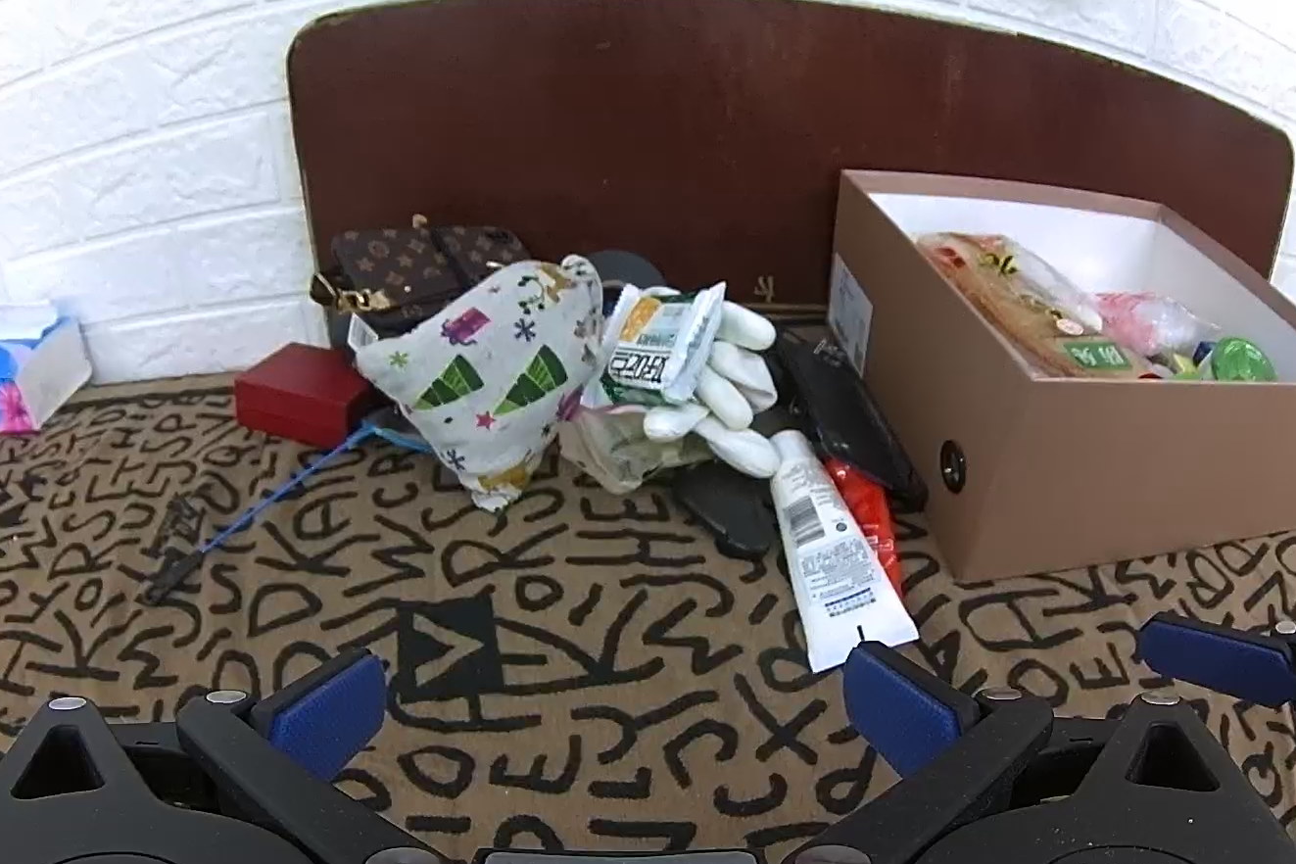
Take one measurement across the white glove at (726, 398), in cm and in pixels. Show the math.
True size ≈ 7.3 cm
Edges: (709, 447), (756, 314)
Size in the image = √((756 - 709)² + (447 - 314)²) = 141 px
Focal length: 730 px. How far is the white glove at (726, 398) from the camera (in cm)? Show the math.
Distance = focal length × true size / size in the image = 730 × 7.3 / 141 = 37.8 cm
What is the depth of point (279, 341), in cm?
53.2
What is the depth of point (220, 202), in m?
0.461
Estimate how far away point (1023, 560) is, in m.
0.319
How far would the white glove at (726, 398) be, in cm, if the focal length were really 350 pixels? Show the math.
Distance = focal length × true size / size in the image = 350 × 7.3 / 141 = 18.1 cm
